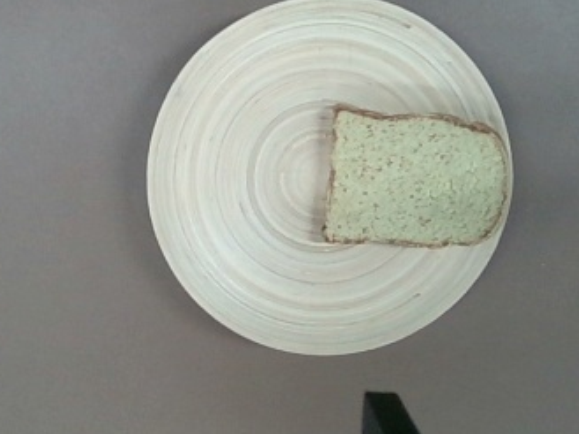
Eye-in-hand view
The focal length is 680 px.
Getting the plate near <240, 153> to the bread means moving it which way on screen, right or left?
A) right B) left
A
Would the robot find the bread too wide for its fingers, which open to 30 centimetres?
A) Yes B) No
B
